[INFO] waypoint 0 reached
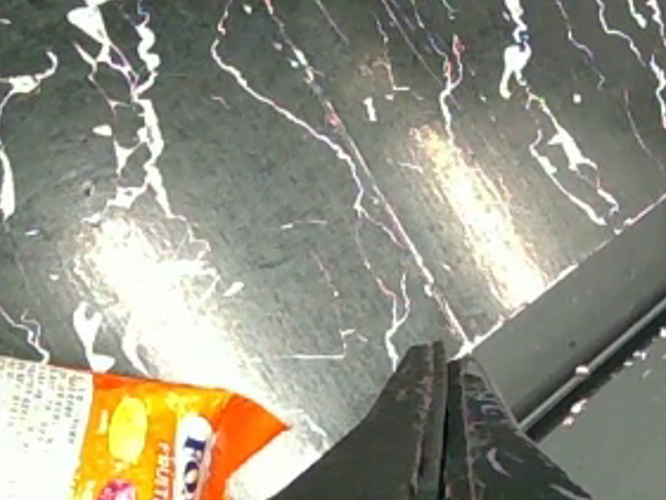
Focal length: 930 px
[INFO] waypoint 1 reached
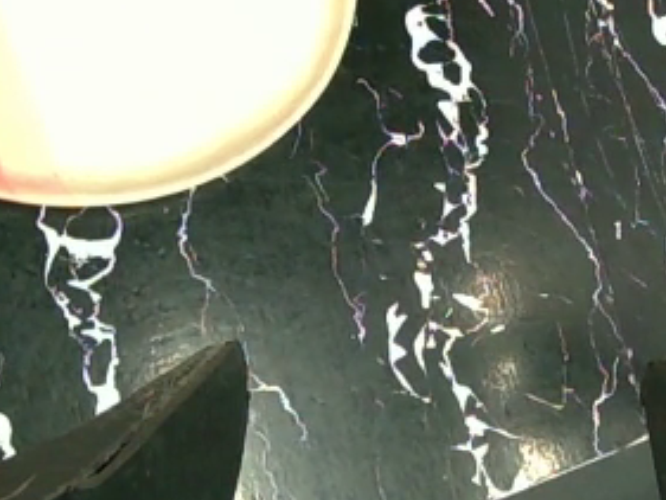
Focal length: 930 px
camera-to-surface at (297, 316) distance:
34.4 centimeters
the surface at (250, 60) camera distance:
34.8 centimeters
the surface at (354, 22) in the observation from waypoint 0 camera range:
31.9 centimeters
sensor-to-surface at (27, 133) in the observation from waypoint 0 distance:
28.3 centimeters
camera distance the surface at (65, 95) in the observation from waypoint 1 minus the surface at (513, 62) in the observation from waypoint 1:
-7.0 centimeters
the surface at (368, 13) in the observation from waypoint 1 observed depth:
37.6 centimeters
